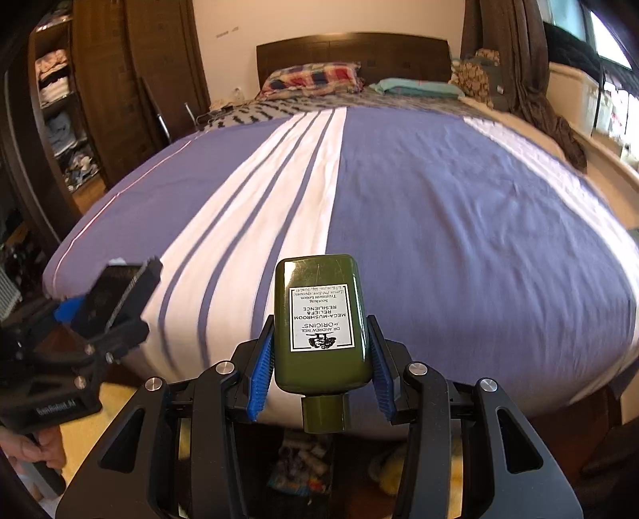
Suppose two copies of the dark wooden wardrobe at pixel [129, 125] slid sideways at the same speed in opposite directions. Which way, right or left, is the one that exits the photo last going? right
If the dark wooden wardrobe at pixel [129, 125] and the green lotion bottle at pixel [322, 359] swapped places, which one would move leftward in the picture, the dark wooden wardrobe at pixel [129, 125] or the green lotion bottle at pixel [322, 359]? the green lotion bottle
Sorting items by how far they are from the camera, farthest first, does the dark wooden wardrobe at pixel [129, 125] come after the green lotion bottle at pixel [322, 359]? no
